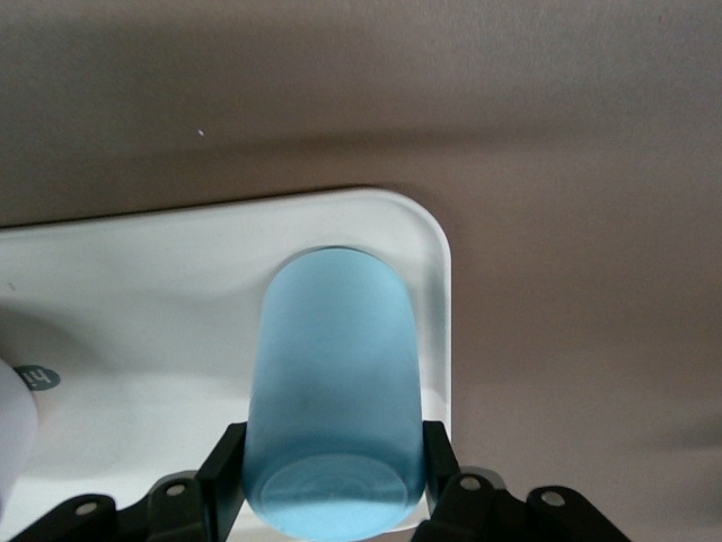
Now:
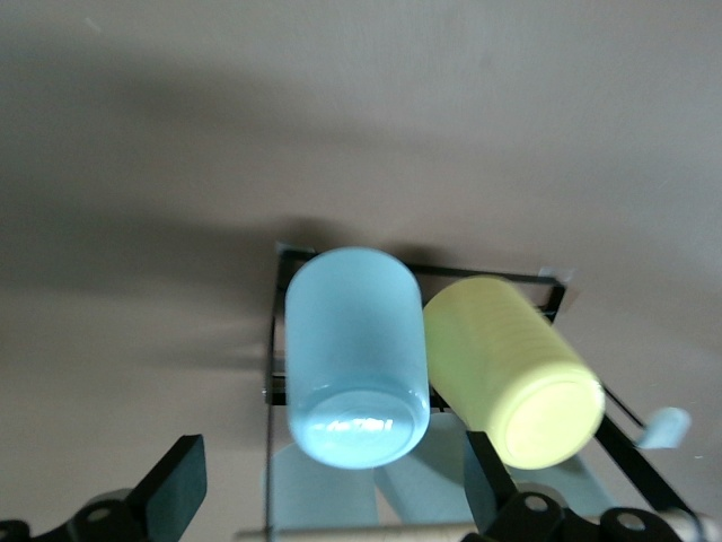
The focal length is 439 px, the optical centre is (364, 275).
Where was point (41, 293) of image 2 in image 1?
[551, 389]
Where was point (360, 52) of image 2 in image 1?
out of view
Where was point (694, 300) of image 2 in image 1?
out of view
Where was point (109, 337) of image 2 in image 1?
[608, 426]
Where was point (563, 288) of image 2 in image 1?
out of view
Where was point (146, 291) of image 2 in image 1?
[671, 372]
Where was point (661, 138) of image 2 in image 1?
out of view
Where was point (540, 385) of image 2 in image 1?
out of view
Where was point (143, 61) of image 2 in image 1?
out of view
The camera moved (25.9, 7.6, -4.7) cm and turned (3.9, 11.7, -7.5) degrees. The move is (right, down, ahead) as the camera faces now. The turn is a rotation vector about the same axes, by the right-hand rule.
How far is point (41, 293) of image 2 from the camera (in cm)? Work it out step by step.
Same point in image 1: (551, 389)
Lens distortion: small
Corrected for the turn = (551, 389) rotated by (-3.9, -11.7, 7.5) degrees = (438, 431)
Disparity in x = 438 − 41 = 397 px
Pixels from centre = 438 − 364 = 74 px
Depth = (focal length × move right − pixels from centre × move ahead) / disparity = (439 × 25.9 − 74 × (-4.7)) / 397 = (11370.1 − (-347.8)) / 397 = 11717.9 / 397 = 29.5 cm
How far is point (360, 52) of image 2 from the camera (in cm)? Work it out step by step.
Same point in image 1: out of view, so can't triangulate
Depth ≈ 26.1 cm
